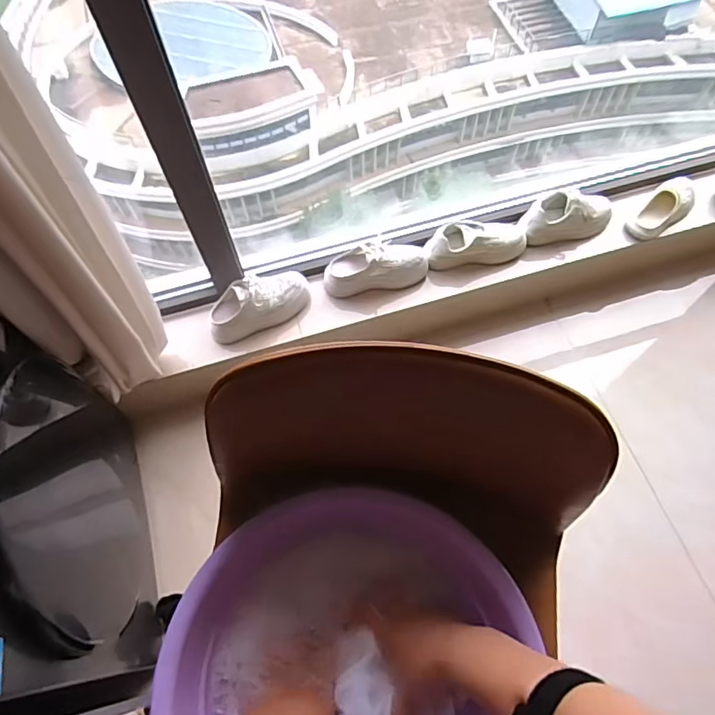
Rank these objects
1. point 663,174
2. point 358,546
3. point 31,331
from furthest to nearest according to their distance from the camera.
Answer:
point 663,174
point 31,331
point 358,546

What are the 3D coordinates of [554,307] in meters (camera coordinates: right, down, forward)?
(0.609, -0.154, 1.662)

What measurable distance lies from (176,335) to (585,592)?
1.141 meters

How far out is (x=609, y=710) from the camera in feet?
1.051

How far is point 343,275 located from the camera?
1.381m

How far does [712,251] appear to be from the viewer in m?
1.613

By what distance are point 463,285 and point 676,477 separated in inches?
29.57

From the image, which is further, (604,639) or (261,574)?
(604,639)

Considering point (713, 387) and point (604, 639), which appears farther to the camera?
point (713, 387)

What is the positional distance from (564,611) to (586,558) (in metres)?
0.133

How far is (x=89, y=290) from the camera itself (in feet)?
3.050

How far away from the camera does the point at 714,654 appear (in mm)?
1161

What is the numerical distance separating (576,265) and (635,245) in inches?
6.43

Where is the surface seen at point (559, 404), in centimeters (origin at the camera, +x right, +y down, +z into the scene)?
(14.7, 3.4, 39.2)

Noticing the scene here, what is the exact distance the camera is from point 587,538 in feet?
4.094

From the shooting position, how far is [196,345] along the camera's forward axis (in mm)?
1361

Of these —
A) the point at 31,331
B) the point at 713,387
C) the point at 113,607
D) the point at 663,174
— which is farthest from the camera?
the point at 663,174

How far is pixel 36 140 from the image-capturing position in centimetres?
65.9

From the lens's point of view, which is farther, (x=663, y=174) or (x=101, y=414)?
(x=663, y=174)

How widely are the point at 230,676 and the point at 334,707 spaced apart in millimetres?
101

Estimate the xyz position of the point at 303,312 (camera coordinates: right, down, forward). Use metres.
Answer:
(-0.143, -0.119, 1.413)

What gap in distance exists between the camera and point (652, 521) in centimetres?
124.5

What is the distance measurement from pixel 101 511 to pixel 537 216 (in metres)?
1.262
